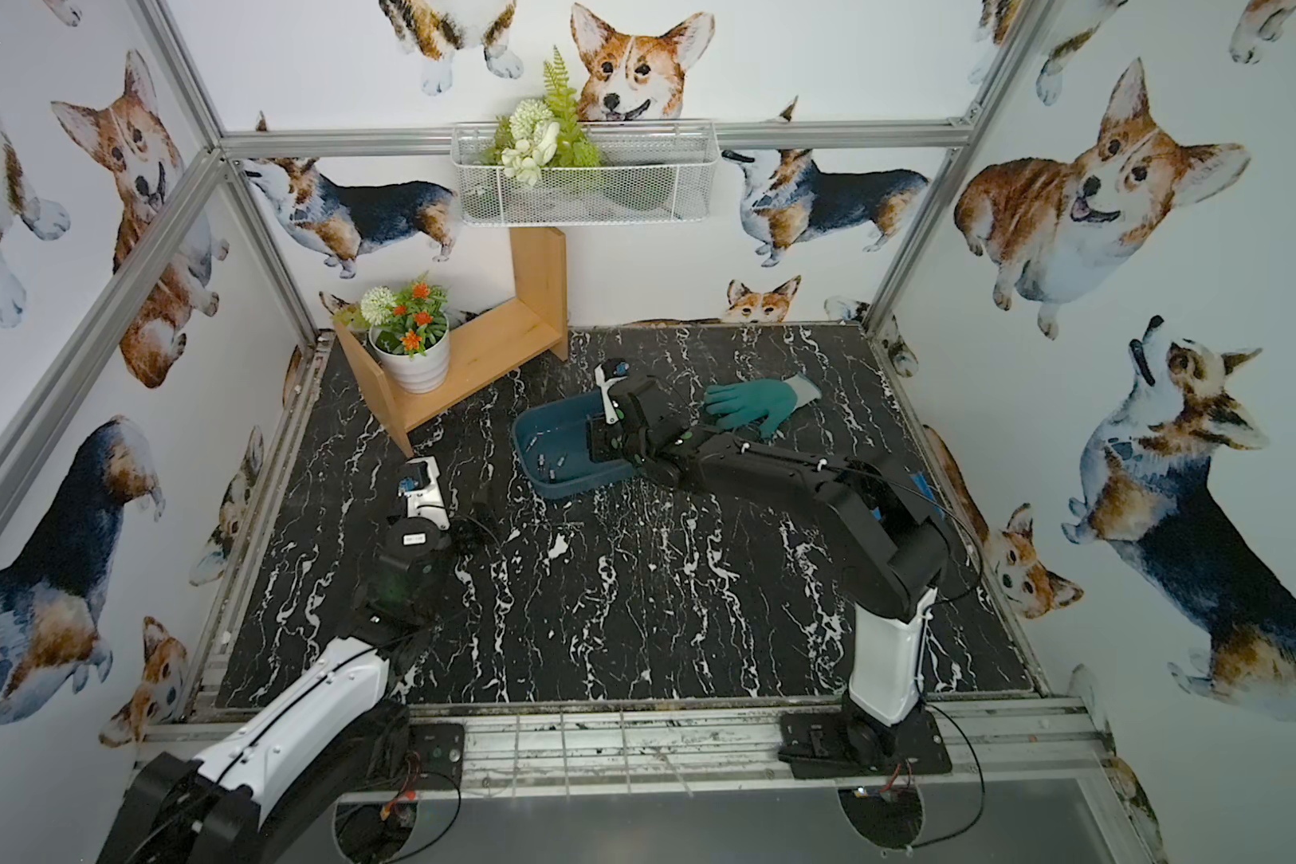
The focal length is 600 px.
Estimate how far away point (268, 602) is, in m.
0.89
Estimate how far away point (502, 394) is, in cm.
113.8
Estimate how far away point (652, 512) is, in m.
0.97
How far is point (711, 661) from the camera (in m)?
0.83
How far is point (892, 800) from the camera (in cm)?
75.9
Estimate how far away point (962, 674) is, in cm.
81.6
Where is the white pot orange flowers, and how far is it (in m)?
(410, 334), 0.944 m
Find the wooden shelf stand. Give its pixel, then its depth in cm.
(507, 334), 114.5 cm
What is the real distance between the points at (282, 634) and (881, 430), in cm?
104.3
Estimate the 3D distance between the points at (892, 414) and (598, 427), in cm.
60.7
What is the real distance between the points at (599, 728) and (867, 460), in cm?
51.2
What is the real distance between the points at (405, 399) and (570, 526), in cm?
35.8
